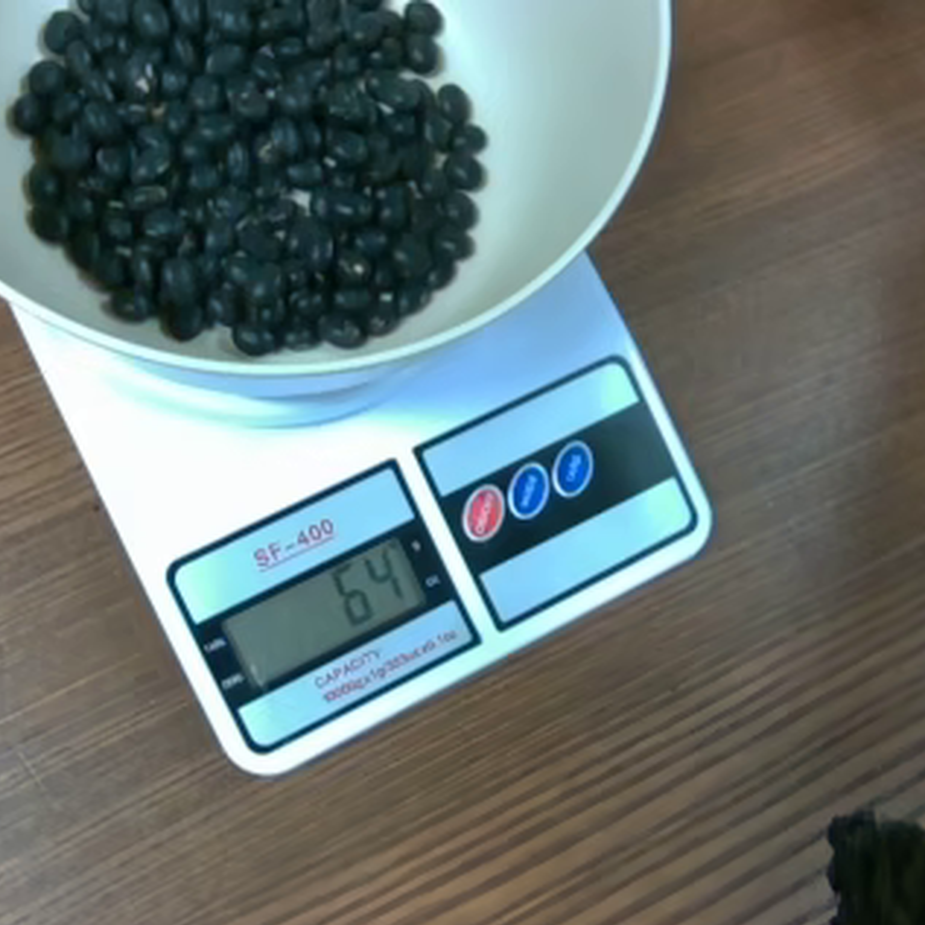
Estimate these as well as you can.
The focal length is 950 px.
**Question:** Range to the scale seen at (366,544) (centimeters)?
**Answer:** 25.4

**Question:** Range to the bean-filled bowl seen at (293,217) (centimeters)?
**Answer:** 23.8

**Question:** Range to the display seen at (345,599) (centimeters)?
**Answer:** 25.2

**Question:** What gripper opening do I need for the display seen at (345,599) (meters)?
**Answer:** 0.019

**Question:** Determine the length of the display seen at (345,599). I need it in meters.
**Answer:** 0.050

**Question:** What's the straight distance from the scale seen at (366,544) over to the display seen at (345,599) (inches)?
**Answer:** 0.6

